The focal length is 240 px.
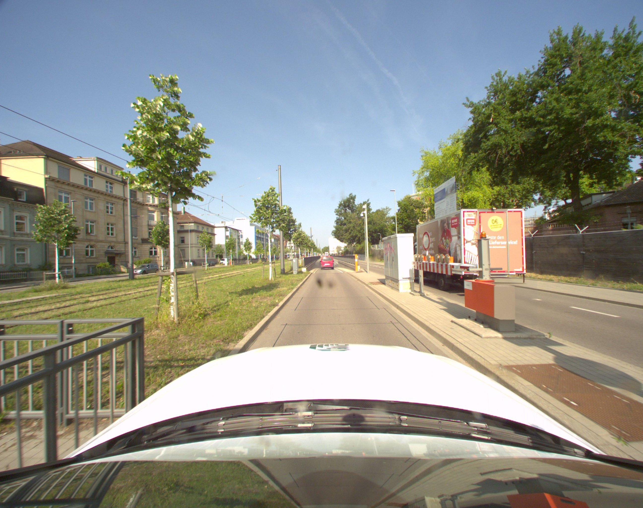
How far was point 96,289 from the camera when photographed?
1467 centimetres

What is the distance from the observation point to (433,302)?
22.9ft

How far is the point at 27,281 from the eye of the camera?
26944 millimetres

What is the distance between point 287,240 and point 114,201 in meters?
38.6

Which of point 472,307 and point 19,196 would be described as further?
point 19,196

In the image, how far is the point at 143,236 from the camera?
48.8 meters

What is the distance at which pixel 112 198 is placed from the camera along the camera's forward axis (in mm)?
42012

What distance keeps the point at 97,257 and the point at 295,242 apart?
3318 cm

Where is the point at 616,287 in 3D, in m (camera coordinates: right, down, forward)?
(10.68, 1.26, 8.85)

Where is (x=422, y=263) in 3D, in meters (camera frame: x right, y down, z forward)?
(2.99, 0.34, 7.43)

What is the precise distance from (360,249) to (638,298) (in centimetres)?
5474

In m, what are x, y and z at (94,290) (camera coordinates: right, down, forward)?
(-14.57, 2.32, 15.11)

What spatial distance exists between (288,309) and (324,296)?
241 centimetres

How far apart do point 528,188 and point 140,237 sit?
7877 cm

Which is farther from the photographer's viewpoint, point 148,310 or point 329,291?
point 329,291

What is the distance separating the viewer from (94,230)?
128 ft

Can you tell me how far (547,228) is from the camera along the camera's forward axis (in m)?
37.6

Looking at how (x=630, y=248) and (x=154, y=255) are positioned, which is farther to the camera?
(x=154, y=255)

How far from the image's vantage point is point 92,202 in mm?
39012

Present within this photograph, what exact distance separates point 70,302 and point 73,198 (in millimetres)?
38152

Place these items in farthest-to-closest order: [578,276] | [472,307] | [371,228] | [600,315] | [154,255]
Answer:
[371,228]
[154,255]
[578,276]
[600,315]
[472,307]

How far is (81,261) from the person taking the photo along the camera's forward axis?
36641 mm

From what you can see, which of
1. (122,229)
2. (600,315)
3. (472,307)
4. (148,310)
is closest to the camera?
(472,307)
